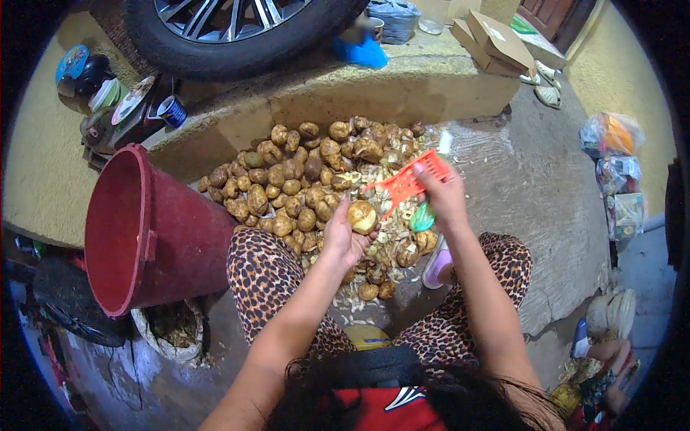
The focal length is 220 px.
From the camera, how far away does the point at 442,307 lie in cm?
37.5

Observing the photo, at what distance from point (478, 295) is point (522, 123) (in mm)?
1007

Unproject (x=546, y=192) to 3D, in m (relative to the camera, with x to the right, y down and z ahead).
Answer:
(0.925, -0.097, 0.691)

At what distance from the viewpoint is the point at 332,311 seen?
2.435 feet

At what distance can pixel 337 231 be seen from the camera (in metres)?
0.33

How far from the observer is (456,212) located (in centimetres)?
28.1

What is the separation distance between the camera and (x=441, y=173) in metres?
0.31

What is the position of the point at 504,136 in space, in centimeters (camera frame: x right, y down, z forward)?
(72.5, -35.2, 76.5)

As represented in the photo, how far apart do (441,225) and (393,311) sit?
1.796 ft

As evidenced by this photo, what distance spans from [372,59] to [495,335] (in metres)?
0.72

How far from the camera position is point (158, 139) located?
1.794ft

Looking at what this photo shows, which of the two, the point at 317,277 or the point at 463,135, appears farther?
the point at 463,135

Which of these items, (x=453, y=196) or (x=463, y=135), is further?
(x=463, y=135)

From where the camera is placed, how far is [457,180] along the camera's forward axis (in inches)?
11.63

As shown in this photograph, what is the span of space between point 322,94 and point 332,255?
1.703ft

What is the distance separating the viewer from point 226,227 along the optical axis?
2.180 feet

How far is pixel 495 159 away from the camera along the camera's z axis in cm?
76.8

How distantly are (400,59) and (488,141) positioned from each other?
53.0 centimetres

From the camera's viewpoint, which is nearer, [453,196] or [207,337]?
[453,196]

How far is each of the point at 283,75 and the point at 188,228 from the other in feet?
1.66

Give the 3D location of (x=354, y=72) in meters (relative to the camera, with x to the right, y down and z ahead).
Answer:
(0.033, -0.416, 0.557)
